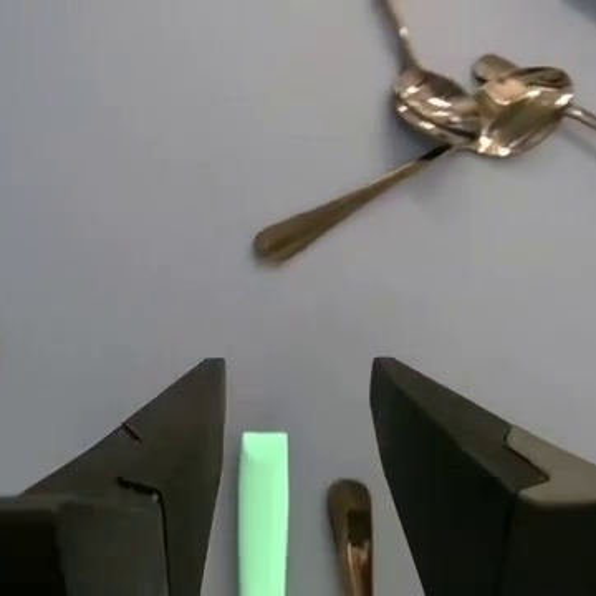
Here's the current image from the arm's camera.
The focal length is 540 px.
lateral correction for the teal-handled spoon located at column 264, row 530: left
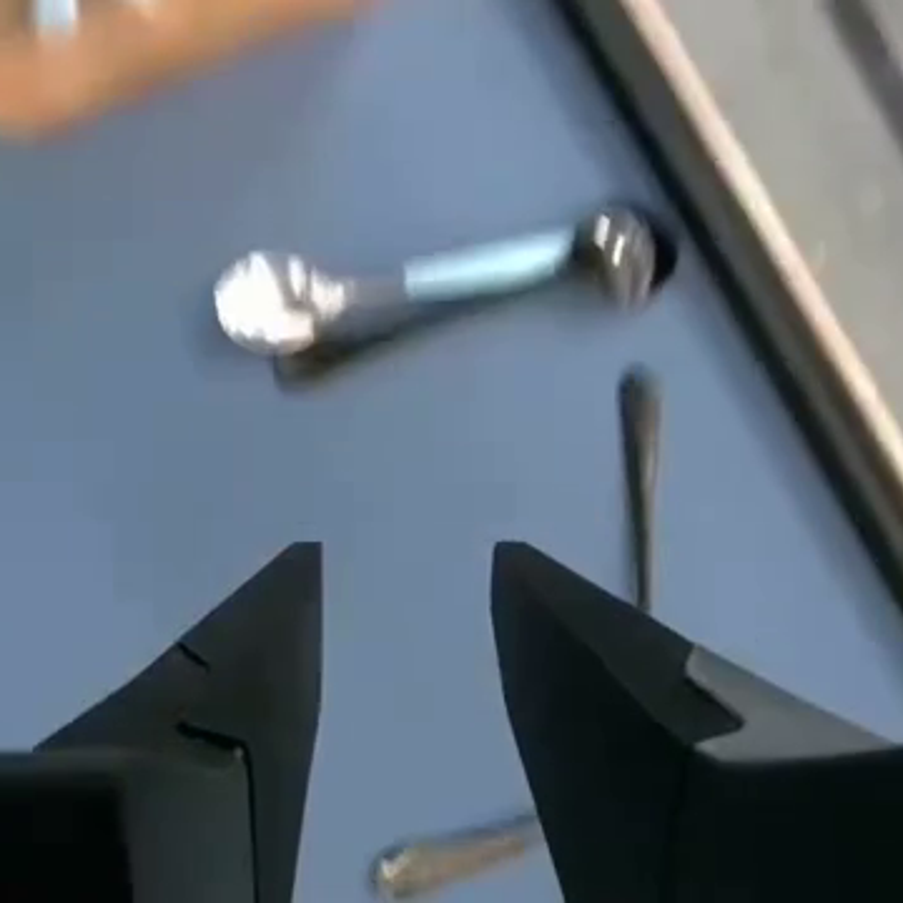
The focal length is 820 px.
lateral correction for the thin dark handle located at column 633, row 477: right
